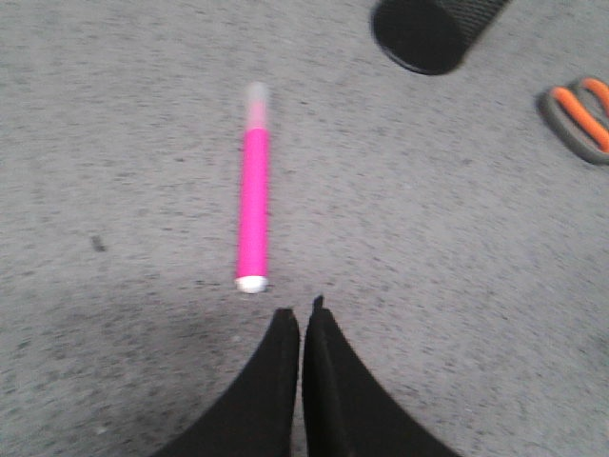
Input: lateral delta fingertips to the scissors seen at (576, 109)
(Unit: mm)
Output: From here, 215 mm right.
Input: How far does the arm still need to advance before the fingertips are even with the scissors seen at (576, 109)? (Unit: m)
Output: Roughly 0.271 m ahead of the tips.
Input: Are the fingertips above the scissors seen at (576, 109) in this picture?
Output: No.
